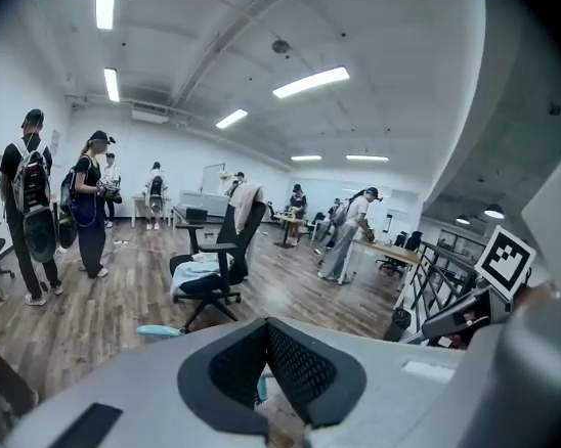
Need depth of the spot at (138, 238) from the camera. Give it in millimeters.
2234 millimeters

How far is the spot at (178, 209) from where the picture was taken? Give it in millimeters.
1812 millimeters

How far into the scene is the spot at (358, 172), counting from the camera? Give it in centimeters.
521.8 centimeters

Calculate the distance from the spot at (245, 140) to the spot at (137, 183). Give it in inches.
142.3 inches

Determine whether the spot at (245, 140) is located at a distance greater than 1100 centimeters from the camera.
Nope

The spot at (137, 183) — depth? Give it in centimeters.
316.6 centimeters

